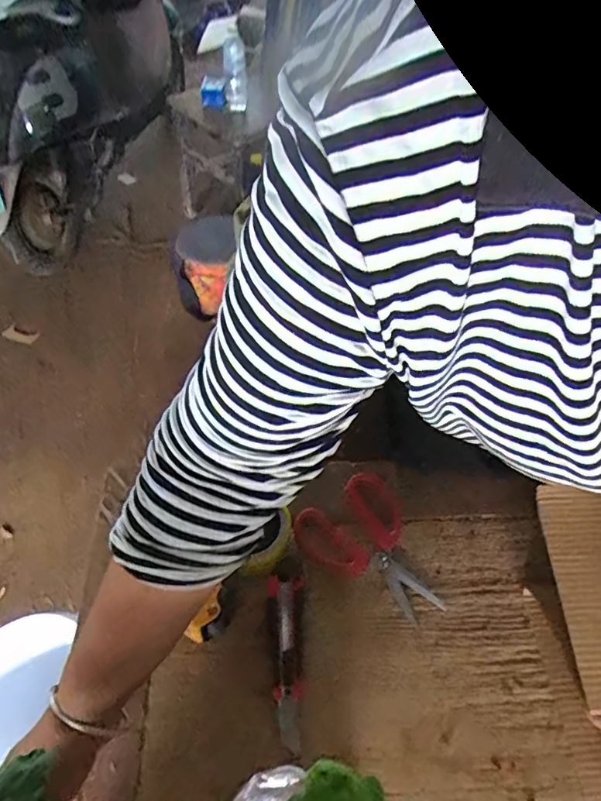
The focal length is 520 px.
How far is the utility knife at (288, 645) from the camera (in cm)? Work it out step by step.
Edges: (287, 557), (287, 750)
Real span parallel to the image plane ~ 20.5 cm
Span in the image = 750 - 557 = 193 px
Distance = focal length * real span / span in the image = 520 * 20.5 / 193 = 55.2 cm
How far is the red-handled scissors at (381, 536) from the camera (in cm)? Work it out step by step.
Edges: (349, 479), (416, 624)
Real span parallel to the image plane ~ 19.0 cm
Span in the image = sqrt((416 - 349)**2 + (624 - 479)**2) = 160 px
Distance = focal length * real span / span in the image = 520 * 19.0 / 160 = 61.8 cm
